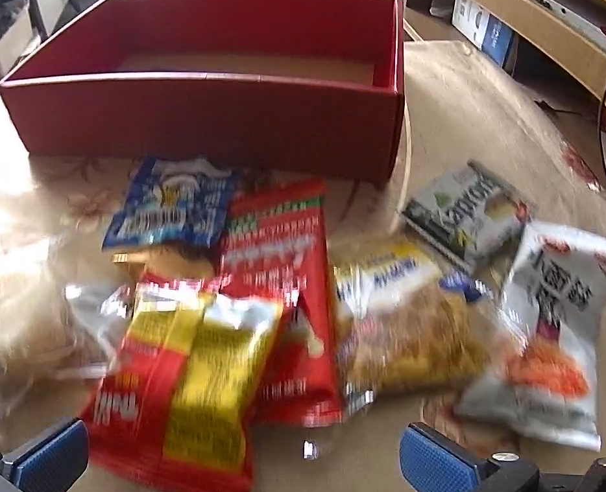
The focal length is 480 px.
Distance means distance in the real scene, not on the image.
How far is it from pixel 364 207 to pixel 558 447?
0.574ft

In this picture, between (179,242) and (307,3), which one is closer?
(179,242)

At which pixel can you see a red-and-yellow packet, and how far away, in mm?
(184,383), 174 mm

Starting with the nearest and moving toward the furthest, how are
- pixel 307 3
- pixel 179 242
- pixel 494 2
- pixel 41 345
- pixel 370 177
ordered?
pixel 41 345
pixel 179 242
pixel 370 177
pixel 307 3
pixel 494 2

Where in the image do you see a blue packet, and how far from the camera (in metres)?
(171,201), 0.265 metres

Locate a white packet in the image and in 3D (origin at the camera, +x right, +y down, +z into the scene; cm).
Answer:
(554, 331), at (12.4, 3.7, 21.1)

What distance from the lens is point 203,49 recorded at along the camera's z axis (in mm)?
426

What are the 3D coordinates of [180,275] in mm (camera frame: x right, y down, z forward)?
(-60, 14, 233)

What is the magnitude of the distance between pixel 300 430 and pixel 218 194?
0.143m

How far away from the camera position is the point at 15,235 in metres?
0.279

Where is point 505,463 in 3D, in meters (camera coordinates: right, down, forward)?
(0.042, 0.042, 0.084)

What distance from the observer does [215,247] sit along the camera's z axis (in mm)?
253

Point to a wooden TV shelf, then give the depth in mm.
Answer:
[573,6], 523 mm

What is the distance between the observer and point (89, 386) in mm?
211

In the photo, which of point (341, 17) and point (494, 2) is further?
point (494, 2)

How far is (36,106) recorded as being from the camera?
0.299m

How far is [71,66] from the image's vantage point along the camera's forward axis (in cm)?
37.0

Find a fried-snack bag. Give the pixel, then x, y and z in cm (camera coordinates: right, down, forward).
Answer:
(411, 325), at (4.6, 3.3, 20.0)

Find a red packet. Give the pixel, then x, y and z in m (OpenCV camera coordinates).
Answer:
[280, 280], at (-0.010, 0.016, 0.225)

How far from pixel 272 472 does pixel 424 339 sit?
0.283 ft

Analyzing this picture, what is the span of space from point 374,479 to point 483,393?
0.062 metres

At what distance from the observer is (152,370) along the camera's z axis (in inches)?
6.91

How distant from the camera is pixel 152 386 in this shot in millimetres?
171
